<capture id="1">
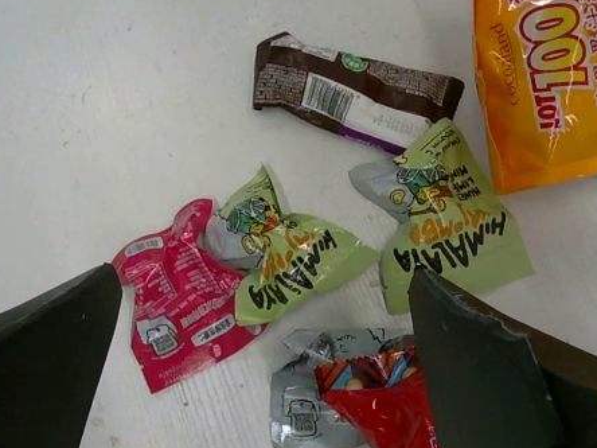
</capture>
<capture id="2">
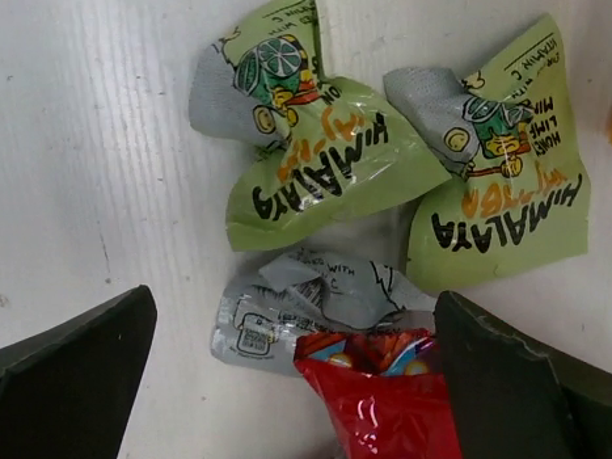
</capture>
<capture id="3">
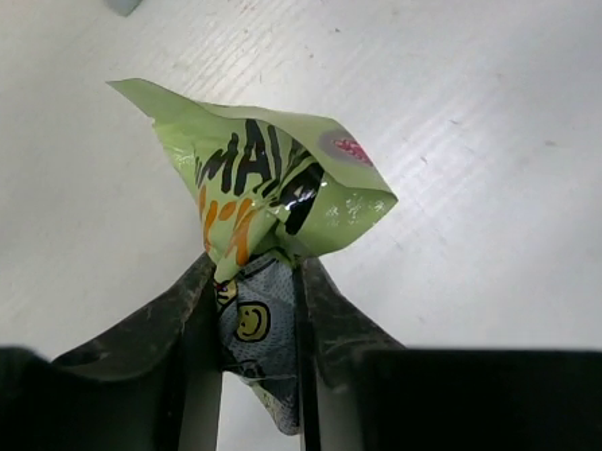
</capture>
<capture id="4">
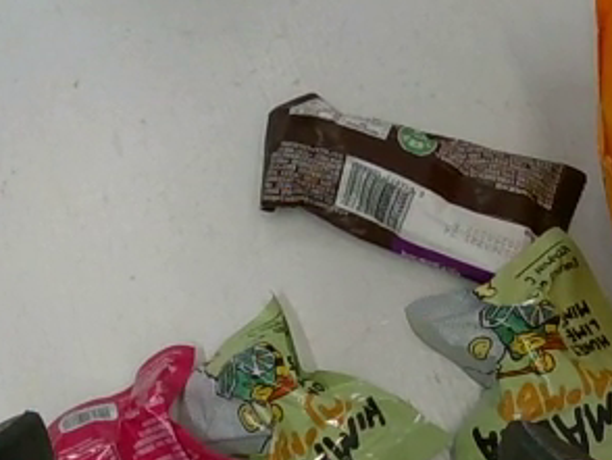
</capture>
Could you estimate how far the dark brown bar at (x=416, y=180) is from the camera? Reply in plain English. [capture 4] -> The depth is 32.3 centimeters.
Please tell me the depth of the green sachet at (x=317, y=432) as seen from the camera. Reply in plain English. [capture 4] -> Roughly 29.5 centimeters.
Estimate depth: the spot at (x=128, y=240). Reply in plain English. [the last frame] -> It's about 35.0 centimeters away.
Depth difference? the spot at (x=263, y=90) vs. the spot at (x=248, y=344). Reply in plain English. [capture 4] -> Roughly 5.3 centimeters.
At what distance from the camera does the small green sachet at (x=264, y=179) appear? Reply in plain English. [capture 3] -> Somewhere near 11.9 centimeters.
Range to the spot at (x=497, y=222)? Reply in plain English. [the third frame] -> Somewhere near 22.8 centimeters.
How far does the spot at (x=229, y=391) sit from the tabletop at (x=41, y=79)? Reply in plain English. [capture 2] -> Around 15.8 centimeters, point to point.
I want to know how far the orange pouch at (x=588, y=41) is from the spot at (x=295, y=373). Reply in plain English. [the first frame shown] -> My estimate is 21.8 centimeters.
